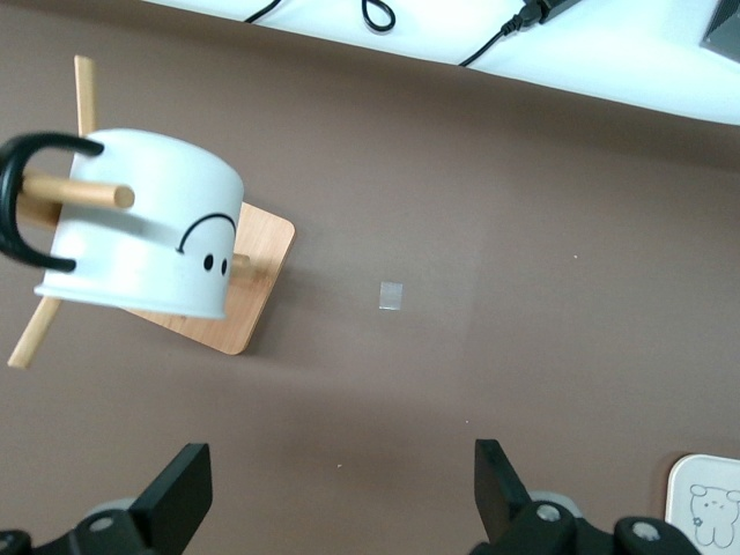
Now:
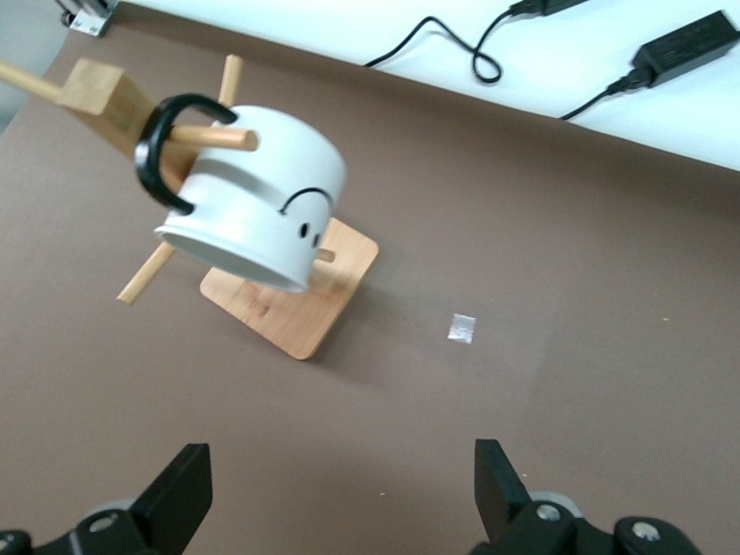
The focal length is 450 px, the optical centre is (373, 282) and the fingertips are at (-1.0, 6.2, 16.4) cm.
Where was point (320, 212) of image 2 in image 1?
[223, 238]
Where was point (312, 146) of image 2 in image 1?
[199, 166]
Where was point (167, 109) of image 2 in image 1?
[12, 153]
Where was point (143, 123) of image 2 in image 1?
out of view
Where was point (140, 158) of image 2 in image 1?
out of view
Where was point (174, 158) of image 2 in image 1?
[35, 206]
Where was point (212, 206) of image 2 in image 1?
[96, 258]
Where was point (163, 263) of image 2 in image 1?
[54, 313]
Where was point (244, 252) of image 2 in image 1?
[147, 305]
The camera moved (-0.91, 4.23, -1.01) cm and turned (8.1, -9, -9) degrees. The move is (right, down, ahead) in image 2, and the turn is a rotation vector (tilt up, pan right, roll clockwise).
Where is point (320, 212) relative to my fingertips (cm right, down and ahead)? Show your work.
In image 1: (223, 238)
Lens distortion: small
Without the rotation = (223, 238) rotated by (-8.1, 9, 9) degrees = (302, 286)
Shift in y = 286 - 212 = 74 px
Pixels from centre = 286 - 282 = 4 px
Depth = (focal length * move down - pixels from centre * move ahead) / shift = (450 * 4.23 - 4 * (-1.01)) / 74 = (1903.5 - (-4.04)) / 74 = 1907.54 / 74 = 25.8 cm
Right of the camera = (x - centre x) * depth / focal length = (320 - 373) * 25.8 / 450 = -3.0 cm
Down from the camera = (y - centre y) * depth / focal length = (212 - 282) * 25.8 / 450 = -4.0 cm
Offset = (right, down, depth) - fingertips = (-3.0, -4.0, 25.8) - (-1.0, 6.2, 16.4) = (-2.0, -10.2, 9.4) cm
Between the fingers? no
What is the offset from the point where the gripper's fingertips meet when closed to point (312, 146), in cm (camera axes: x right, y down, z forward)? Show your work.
In image 1: (199, 166)
Lens distortion: small
Without the rotation = (199, 166) rotated by (-8.1, 9, 9) degrees = (293, 217)
Shift in y = 217 - 146 = 71 px
Pixels from centre = 217 - 282 = -65 px
Depth = (focal length * move down - pixels from centre * move ahead) / shift = (450 * 4.23 - (-65) * (-1.01)) / 71 = (1903.5 - 65.65) / 71 = 1837.85 / 71 = 25.9 cm
Right of the camera = (x - centre x) * depth / focal length = (312 - 373) * 25.9 / 450 = -3.5 cm
Down from the camera = (y - centre y) * depth / focal length = (146 - 282) * 25.9 / 450 = -7.8 cm
Offset = (right, down, depth) - fingertips = (-3.5, -7.8, 25.9) - (-1.0, 6.2, 16.4) = (-2.5, -14.0, 9.5) cm
Between the fingers? no
